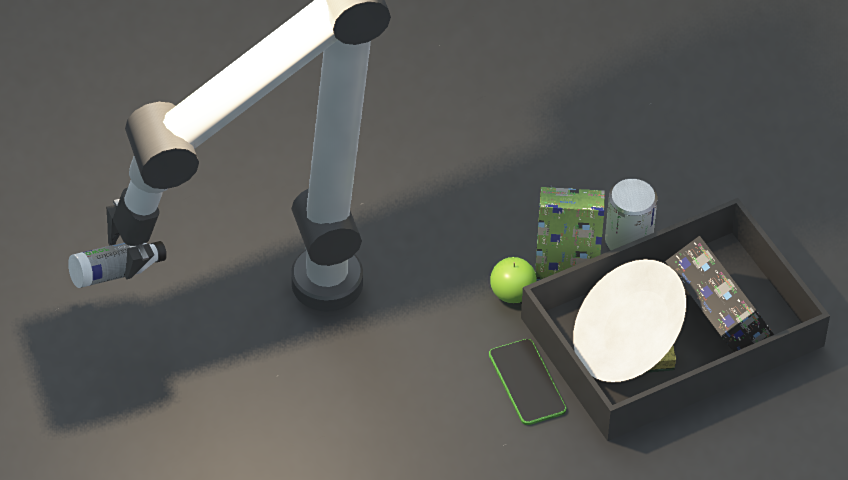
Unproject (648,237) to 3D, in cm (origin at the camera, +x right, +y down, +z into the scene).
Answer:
(34.1, -0.4, 482.3)

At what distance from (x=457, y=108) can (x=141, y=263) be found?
717 mm

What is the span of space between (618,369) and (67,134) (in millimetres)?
981

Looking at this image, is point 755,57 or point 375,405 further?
point 755,57

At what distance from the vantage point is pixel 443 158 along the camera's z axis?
16.458ft

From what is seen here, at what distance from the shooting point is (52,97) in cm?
508.6

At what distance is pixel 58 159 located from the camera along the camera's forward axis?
5003 millimetres

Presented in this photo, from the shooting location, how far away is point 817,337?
4.760 m

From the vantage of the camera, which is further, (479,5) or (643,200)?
(479,5)

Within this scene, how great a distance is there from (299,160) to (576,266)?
20.07 inches

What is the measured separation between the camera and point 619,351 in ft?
15.567

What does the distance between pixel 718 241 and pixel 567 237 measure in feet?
0.905

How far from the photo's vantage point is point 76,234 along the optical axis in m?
4.907

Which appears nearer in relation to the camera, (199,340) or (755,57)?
(199,340)

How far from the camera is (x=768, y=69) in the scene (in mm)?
5148

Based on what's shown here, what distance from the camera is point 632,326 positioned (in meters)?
4.751

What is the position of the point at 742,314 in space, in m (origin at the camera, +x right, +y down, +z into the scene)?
(0.470, 0.110, 4.681)
